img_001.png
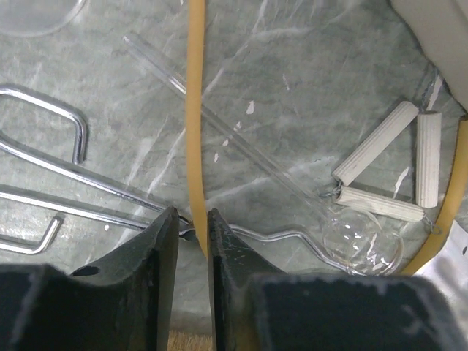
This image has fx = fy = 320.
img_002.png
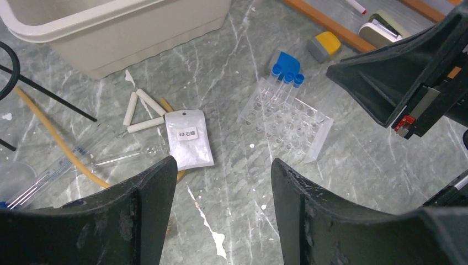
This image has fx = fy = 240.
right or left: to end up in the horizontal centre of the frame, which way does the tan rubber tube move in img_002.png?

right

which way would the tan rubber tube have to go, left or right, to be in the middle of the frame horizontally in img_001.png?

left

